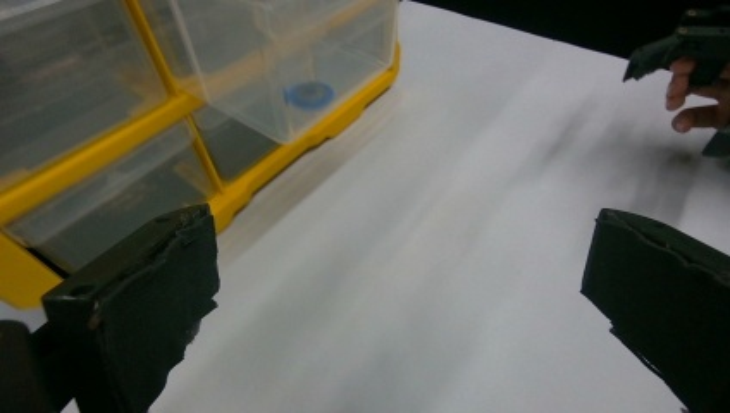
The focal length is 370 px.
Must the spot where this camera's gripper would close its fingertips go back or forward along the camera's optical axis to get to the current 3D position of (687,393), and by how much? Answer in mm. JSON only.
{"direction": "back", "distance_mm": 49}

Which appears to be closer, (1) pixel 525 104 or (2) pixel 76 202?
(2) pixel 76 202

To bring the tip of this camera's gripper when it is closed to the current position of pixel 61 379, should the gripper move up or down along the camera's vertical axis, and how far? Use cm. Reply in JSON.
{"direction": "down", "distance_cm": 2.1}

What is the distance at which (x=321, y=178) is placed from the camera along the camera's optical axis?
1.176 ft

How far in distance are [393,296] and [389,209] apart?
0.278 ft

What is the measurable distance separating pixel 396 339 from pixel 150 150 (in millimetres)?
207

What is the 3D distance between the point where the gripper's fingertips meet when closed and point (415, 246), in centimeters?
20.0

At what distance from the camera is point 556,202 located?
13.24 inches

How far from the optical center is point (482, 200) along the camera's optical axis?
0.338 meters

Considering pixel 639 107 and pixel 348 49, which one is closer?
pixel 348 49

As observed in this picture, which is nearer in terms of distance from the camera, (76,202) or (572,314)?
(76,202)

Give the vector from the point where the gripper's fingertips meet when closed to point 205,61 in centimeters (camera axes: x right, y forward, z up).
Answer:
(-9.8, 9.3, 8.7)

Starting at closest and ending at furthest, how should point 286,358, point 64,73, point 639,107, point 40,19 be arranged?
point 40,19 < point 64,73 < point 286,358 < point 639,107

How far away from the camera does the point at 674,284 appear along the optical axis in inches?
2.44

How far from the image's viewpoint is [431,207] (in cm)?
33.4

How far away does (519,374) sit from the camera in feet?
0.799

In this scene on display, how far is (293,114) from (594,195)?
0.944 ft

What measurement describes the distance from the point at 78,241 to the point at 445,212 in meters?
0.271

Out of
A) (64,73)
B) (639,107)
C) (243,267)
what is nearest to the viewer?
(64,73)

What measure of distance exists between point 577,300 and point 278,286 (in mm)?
225

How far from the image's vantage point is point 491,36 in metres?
0.532

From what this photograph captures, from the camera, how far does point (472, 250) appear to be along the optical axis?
1.002ft

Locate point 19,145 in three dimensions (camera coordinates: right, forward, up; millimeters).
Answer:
(-176, 190, 31)

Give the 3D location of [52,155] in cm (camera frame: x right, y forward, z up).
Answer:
(-17.0, 20.3, 2.7)

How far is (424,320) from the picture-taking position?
10.54 inches

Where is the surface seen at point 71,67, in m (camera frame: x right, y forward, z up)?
(-0.151, 0.192, 0.072)

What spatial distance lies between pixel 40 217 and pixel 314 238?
6.98 inches
